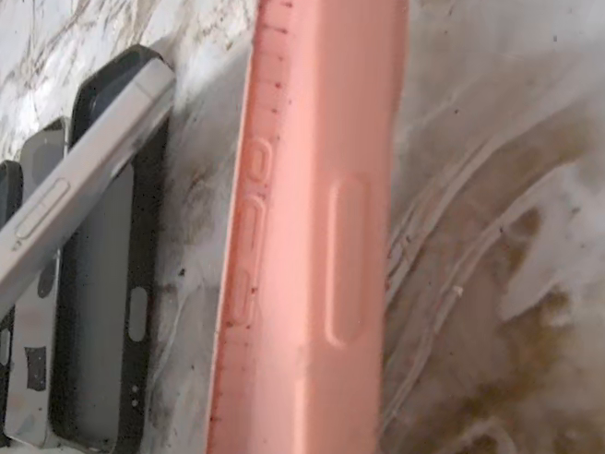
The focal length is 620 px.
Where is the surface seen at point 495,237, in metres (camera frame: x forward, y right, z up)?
(0.130, 0.041, -0.003)

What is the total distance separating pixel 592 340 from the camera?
0.11 m

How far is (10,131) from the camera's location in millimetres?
411

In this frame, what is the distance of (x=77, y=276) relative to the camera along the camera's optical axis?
28.5 cm

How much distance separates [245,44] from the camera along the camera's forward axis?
0.717 ft

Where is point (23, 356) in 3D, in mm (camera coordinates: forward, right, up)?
(317, -141, -64)

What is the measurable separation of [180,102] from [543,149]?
0.15 m

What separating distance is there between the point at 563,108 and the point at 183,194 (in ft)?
0.47

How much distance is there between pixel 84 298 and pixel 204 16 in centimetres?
12.2

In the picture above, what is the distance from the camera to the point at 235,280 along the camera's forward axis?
5.41 inches

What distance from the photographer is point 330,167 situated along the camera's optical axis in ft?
0.23

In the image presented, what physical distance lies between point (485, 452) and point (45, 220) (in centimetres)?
11.5

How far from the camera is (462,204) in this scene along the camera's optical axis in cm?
13.8

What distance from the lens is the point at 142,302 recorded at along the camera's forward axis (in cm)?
23.4
